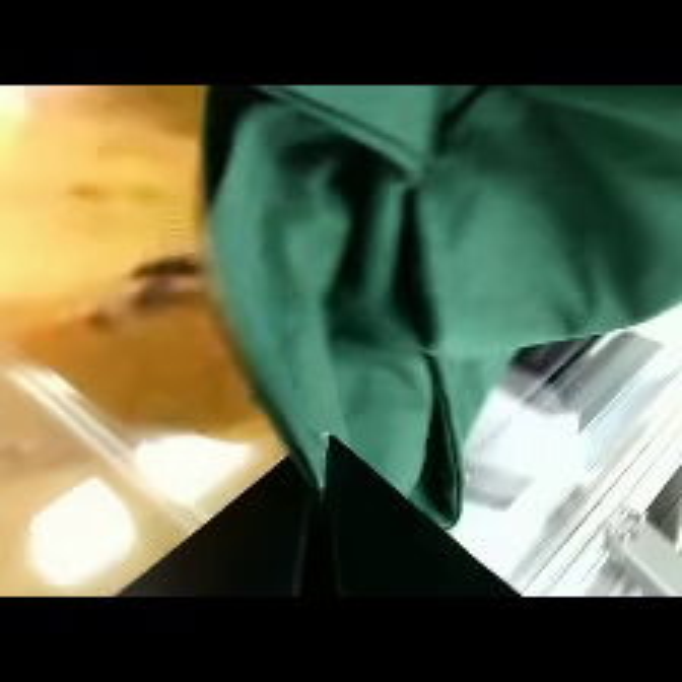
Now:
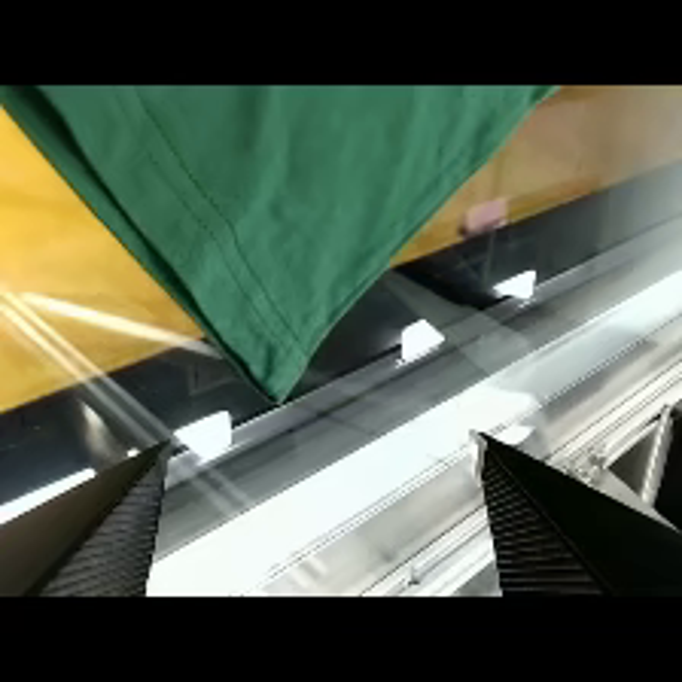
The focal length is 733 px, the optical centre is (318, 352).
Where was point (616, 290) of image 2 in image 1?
[633, 363]
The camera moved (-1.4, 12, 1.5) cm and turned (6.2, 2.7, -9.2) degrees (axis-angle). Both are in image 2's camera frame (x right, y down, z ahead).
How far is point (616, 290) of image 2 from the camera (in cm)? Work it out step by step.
Same point in image 1: (633, 363)
Lens distortion: small
With the camera's turn undone = (633, 363) rotated by (-6.2, -2.7, 9.2) degrees = (584, 489)
Disparity in y = 489 - 290 = 199 px
Pixels from centre = 489 - 352 = 137 px
Depth = (focal length * move down - pixels from centre * move ahead) / disparity = (733 * 12 - 137 * 1.5) / 199 = (8796 - 205.5) / 199 = 8590.5 / 199 = 43.2 cm
